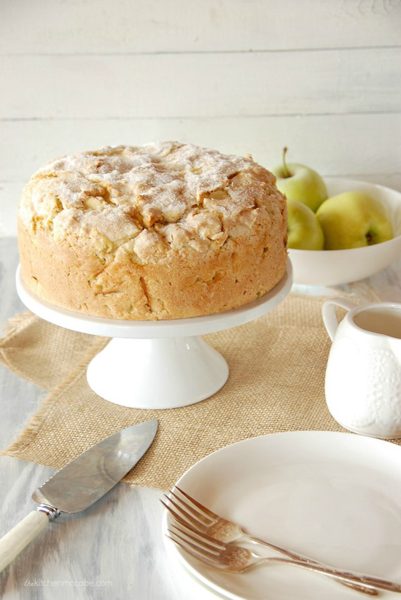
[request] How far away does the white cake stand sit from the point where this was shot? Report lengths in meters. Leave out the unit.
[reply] 0.855
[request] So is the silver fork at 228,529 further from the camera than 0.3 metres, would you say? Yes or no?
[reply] Yes
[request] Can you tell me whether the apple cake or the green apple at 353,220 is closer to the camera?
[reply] apple cake
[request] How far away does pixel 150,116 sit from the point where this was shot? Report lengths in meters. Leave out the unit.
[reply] 1.163
